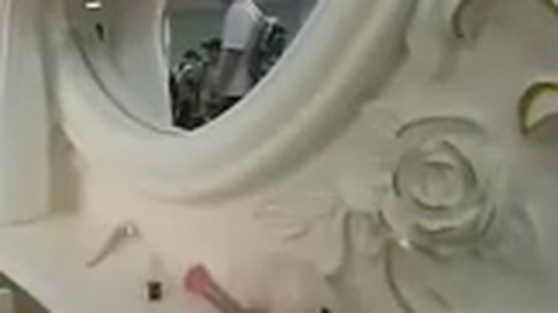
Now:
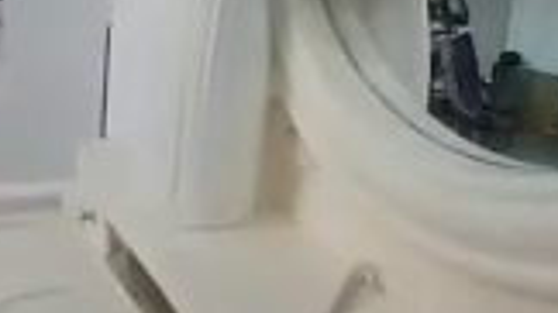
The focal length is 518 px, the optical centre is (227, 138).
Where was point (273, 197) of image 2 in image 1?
[63, 196]
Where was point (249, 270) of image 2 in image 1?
[51, 239]
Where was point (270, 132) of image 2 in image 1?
[54, 149]
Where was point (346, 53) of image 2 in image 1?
[97, 82]
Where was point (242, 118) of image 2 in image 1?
[30, 138]
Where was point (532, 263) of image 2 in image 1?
[201, 178]
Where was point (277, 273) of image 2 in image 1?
[67, 239]
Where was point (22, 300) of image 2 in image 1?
out of view
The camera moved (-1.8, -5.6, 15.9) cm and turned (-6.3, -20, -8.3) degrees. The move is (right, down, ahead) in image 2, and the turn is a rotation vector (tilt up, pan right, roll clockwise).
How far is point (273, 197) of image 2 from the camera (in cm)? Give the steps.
Match in image 1: (63, 196)
Lens distortion: small
Without the rotation = (63, 196) rotated by (6.3, 20, 8.3) degrees = (247, 127)
Shift in y = 127 - 197 = -70 px
Pixels from centre = 127 - 138 = -11 px
Depth = (focal length × move down - pixels from centre × move ahead) / shift = (518 × (-5.6) - (-11) × 15.9) / (-70) = (-2900.8 - (-174.9)) / (-70) = -2725.9 / (-70) = 38.9 cm
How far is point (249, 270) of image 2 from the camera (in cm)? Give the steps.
Match in image 1: (51, 239)
Lens distortion: too large to triangulate
Estimated depth ≈ 32.3 cm
